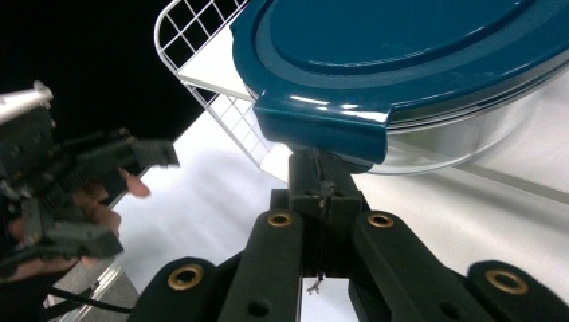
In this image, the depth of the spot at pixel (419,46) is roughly 3.9 inches.
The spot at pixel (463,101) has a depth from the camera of 3.5 inches.
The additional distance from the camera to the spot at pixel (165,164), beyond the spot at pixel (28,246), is 3.3 inches.
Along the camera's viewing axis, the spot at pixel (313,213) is 3.2 inches out.
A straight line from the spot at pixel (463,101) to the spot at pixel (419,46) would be 1.0 inches long.
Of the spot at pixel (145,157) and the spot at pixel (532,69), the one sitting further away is the spot at pixel (145,157).
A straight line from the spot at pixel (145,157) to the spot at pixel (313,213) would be 8.8 inches long.
